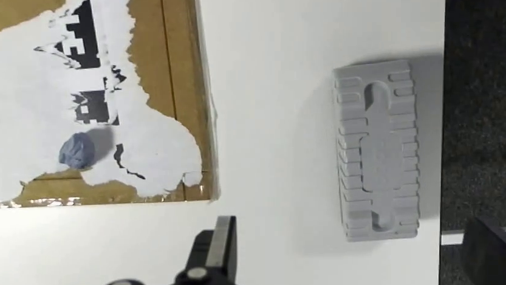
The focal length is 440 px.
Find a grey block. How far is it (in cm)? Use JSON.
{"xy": [381, 155], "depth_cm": 31.9}
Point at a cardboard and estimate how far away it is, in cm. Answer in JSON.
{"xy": [177, 54], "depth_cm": 36.1}
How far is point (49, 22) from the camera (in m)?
0.360
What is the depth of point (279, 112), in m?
0.372
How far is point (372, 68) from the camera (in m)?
0.318
